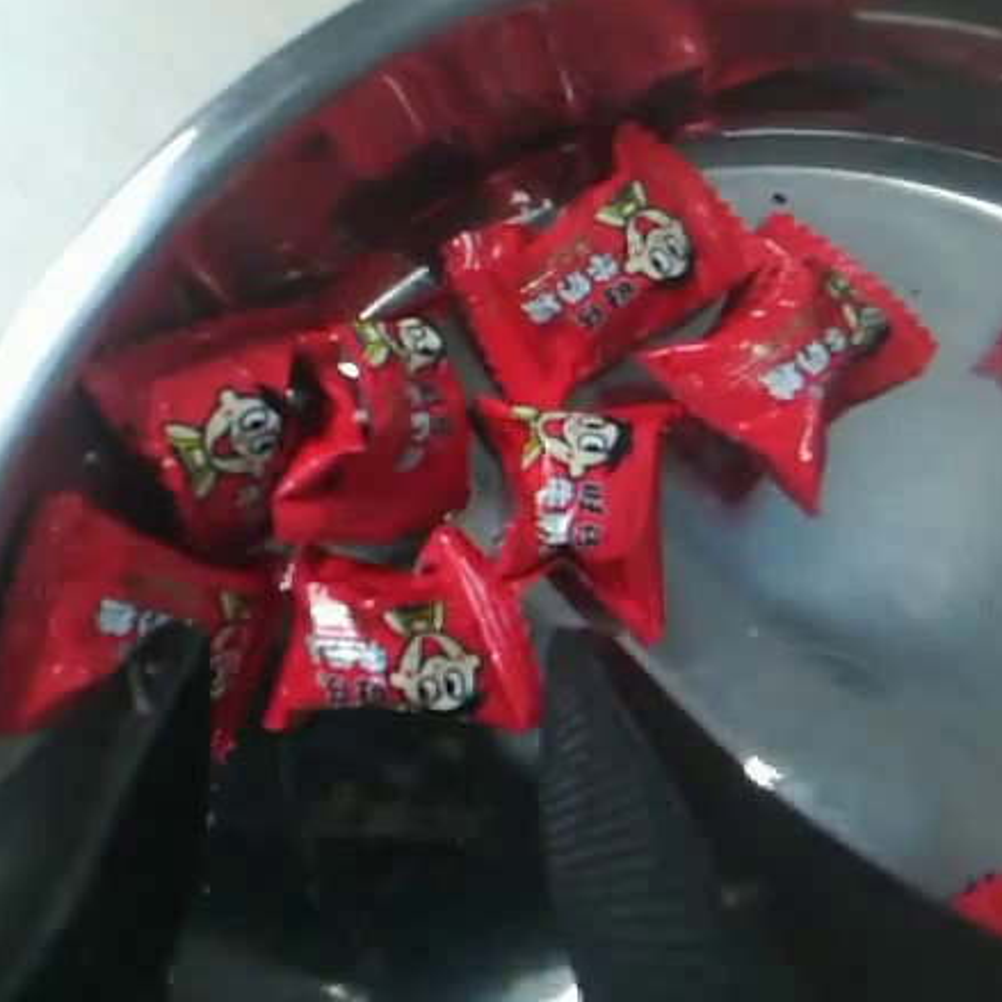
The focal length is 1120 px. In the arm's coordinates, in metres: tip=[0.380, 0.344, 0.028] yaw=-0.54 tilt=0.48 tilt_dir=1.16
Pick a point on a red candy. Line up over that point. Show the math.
Red candy: at (430, 637)
Spot straight below the gripper: (394, 678)
Error right in the picture ≈ 0.005 m
Error up in the picture ≈ 0.005 m
Picture right, in the arm's axes = (cos(yaw), sin(yaw)) = (cos(-0.54), sin(-0.54)) = (0.858, -0.514)
Picture up, in the arm's axes = (-sin(yaw), cos(yaw)) = (0.514, 0.858)
Move = error right × picture right + error up × picture up = 0.005 × (0.858, -0.514) + 0.005 × (0.514, 0.858) = (0.007, 0.002) m
Goal = tip + move = (0.380, 0.344) + (0.007, 0.002) = (0.387, 0.346) m
Distance to move = √(0.007² + 0.002²) = 0.007 m
Lined up already (within 0.02 m)? 0.007 < 0.02, so yes
